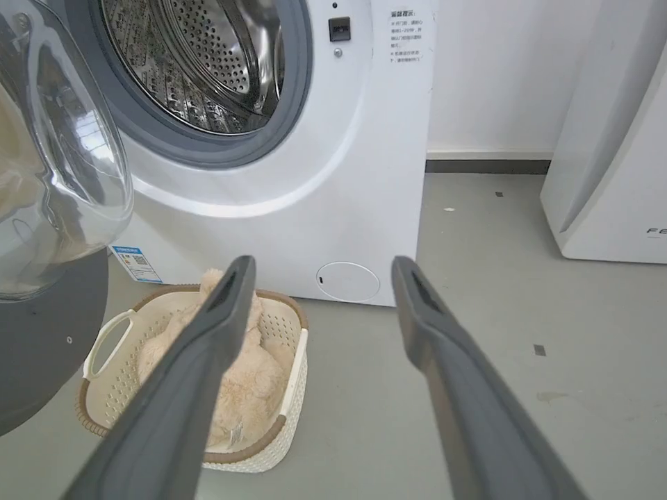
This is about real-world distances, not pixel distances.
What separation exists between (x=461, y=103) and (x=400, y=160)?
54.1cm

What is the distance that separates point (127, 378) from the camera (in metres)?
0.500

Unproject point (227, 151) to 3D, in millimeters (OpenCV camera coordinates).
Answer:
(-154, -145, 486)

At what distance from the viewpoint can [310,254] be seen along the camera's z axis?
577 millimetres

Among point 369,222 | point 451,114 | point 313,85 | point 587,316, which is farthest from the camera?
point 451,114

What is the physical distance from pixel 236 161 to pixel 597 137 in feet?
1.932

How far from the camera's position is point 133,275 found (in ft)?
2.421

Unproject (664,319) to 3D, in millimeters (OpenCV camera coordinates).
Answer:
(577, 122, 600)

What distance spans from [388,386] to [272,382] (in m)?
0.196

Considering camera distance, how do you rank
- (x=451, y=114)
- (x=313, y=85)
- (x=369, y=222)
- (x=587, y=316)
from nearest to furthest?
(x=313, y=85)
(x=369, y=222)
(x=587, y=316)
(x=451, y=114)

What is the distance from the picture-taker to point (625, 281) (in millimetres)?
665

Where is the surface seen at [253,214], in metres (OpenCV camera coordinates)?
(-0.127, -0.058, 0.537)

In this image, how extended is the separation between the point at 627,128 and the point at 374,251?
1.426 ft

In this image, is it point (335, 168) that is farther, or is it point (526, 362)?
point (526, 362)

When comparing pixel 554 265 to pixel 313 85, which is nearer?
pixel 313 85

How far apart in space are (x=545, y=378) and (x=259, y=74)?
82.3 centimetres

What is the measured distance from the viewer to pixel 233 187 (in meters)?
0.526

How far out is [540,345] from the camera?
595mm

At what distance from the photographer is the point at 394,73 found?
35.7 cm

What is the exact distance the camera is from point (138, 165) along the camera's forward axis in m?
0.525

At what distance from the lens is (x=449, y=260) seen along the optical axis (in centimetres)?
75.5

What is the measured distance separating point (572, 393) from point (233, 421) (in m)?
0.509

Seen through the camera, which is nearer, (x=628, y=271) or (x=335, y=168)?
(x=335, y=168)
